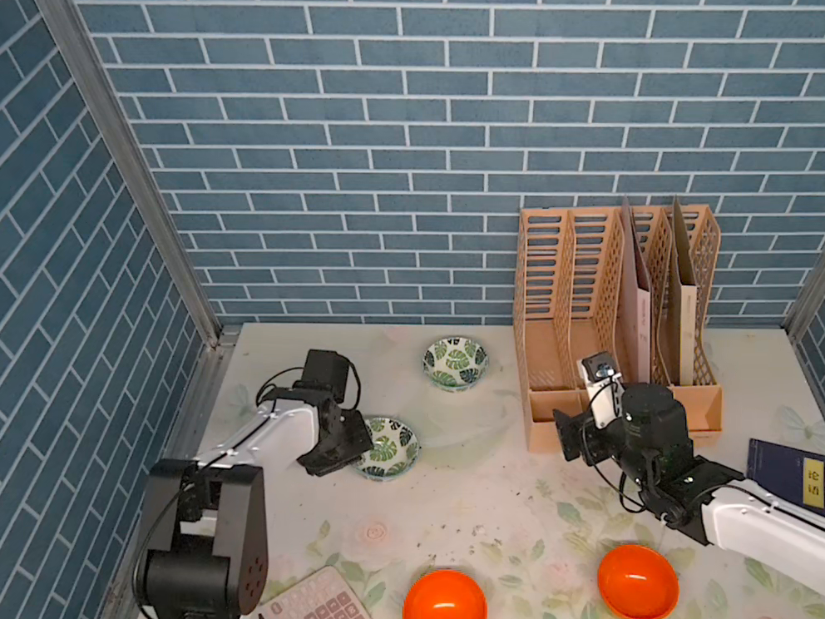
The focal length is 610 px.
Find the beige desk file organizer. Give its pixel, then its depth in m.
(594, 283), 1.167 m
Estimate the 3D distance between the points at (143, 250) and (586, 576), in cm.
90.0
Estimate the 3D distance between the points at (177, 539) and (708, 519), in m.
0.498
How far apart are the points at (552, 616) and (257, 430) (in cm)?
50.8
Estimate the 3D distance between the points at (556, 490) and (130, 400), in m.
0.709
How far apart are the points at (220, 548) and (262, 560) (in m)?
0.049
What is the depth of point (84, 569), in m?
0.872
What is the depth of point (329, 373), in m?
0.785
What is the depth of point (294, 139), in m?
0.963
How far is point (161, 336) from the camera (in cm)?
110.3
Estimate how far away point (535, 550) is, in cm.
93.9
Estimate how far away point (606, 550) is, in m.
0.937
